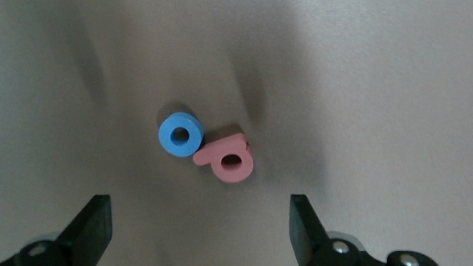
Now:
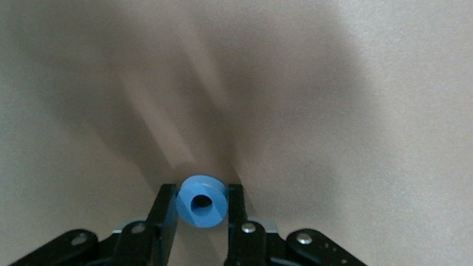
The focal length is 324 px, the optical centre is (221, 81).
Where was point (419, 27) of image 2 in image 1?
[386, 11]
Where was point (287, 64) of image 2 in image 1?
[280, 26]
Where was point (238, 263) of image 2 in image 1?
on the gripper
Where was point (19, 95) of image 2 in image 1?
[49, 20]
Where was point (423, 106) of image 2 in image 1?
[381, 75]
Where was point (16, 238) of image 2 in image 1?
[18, 151]
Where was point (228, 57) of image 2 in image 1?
[234, 13]
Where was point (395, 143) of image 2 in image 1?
[355, 104]
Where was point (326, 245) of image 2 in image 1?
on the gripper
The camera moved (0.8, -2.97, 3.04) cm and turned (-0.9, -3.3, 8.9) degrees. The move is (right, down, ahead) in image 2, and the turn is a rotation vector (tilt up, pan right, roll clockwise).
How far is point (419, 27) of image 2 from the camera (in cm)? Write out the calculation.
Same point in image 1: (386, 11)
Lens distortion: small
With the camera's turn undone = (386, 11) rotated by (0.9, 3.3, -8.9) degrees = (397, -24)
Disparity in y = -24 - 27 = -51 px
Pixels from centre = -24 - 81 = -105 px
Depth = (focal length * move down - pixels from centre * move ahead) / disparity = (324 * (-2.97) - (-105) * 3.04) / (-51) = (-962.28 - (-319.2)) / (-51) = -643.08 / (-51) = 12.6 cm
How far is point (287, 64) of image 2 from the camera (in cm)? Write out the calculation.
Same point in image 1: (280, 26)
Lens distortion: small
With the camera's turn undone = (280, 26) rotated by (0.9, 3.3, -8.9) degrees = (290, 10)
Disparity in y = 10 - 64 = -54 px
Pixels from centre = 10 - 81 = -71 px
Depth = (focal length * move down - pixels from centre * move ahead) / disparity = (324 * (-2.97) - (-71) * 3.04) / (-54) = (-962.28 - (-215.84)) / (-54) = -746.44 / (-54) = 13.8 cm
